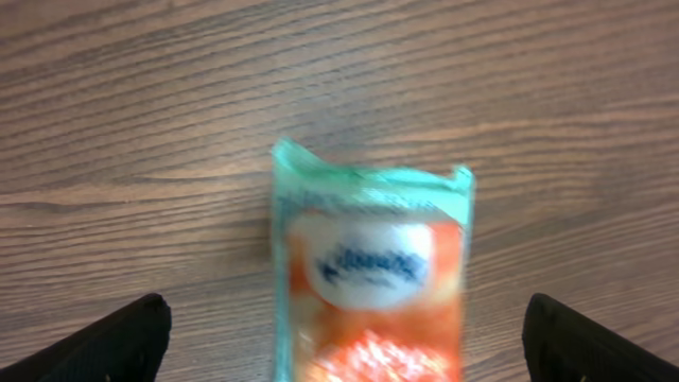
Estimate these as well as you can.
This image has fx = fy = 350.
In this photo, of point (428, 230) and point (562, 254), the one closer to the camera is point (428, 230).
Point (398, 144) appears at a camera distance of 231 millimeters.
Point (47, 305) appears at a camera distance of 213 millimeters.
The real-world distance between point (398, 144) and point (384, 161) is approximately 15 millimeters.
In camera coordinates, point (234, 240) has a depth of 223 millimeters.
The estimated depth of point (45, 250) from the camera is 211 millimeters.
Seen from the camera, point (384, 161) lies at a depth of 230 millimeters.
